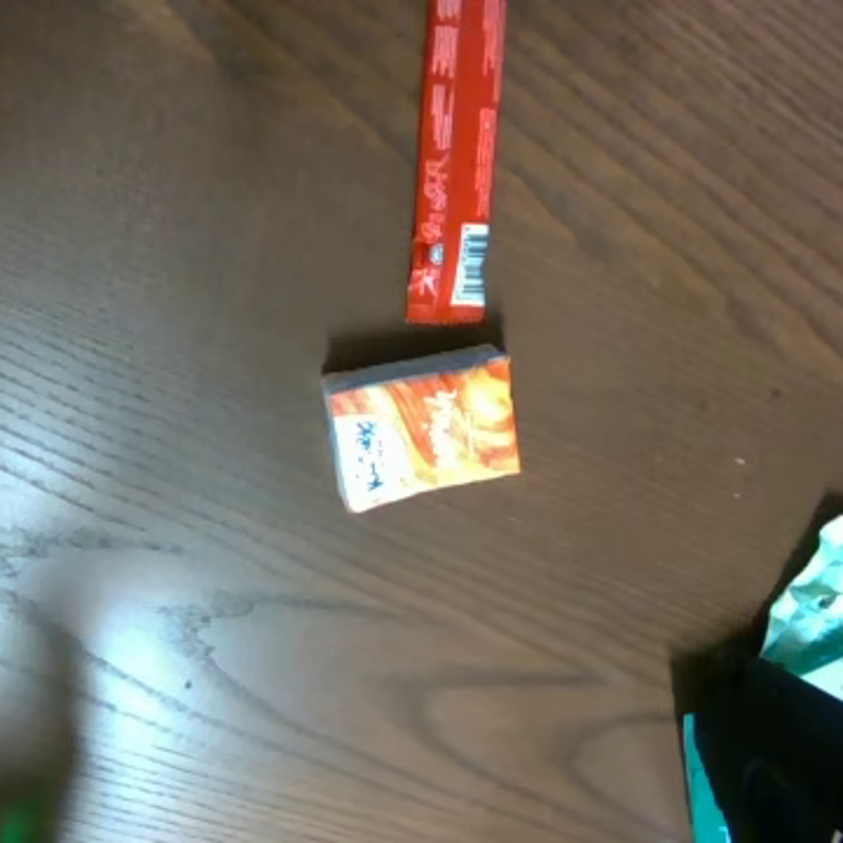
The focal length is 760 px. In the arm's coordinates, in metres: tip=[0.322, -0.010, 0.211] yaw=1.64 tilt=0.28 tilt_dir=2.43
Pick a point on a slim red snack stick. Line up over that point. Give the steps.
Slim red snack stick: at (464, 43)
Going straight down, the gripper lands at: (213, 366)
Offset right in the picture ≈ 0.095 m
Offset up in the picture ≈ 0.122 m
Picture right, in the arm's axes = (cos(yaw), sin(yaw)) = (cos(1.64), sin(1.64)) = (-0.069, 0.998)
Picture up, in the arm's axes = (-sin(yaw), cos(yaw)) = (-0.998, -0.069)
Move = offset right × picture right + offset up × picture up = 0.095 × (-0.069, 0.998) + 0.122 × (-0.998, -0.069) = (-0.128, 0.086) m
New position = tip + move = (0.322, -0.010) + (-0.128, 0.086) = (0.194, 0.076) m
Length of the move = √((-0.128)² + 0.086²) = 0.154 m
Lined up before moving (within 0.02 m)? 0.154 ≥ 0.02, so no
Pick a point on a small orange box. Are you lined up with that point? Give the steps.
Small orange box: at (422, 410)
Going straight down, the gripper lands at: (213, 366)
Offset right in the picture ≈ 0.077 m
Offset up in the picture ≈ -0.014 m
Picture right, in the arm's axes = (cos(yaw), sin(yaw)) = (cos(1.64), sin(1.64)) = (-0.069, 0.998)
Picture up, in the arm's axes = (-sin(yaw), cos(yaw)) = (-0.998, -0.069)
Move = offset right × picture right + offset up × picture up = 0.077 × (-0.069, 0.998) + (-0.014) × (-0.998, -0.069) = (0.009, 0.078) m
New position = tip + move = (0.322, -0.010) + (0.009, 0.078) = (0.331, 0.068) m
Length of the move = √(0.009² + 0.078²) = 0.079 m
Lined up (within 0.02 m)? 0.079 ≥ 0.02, so no
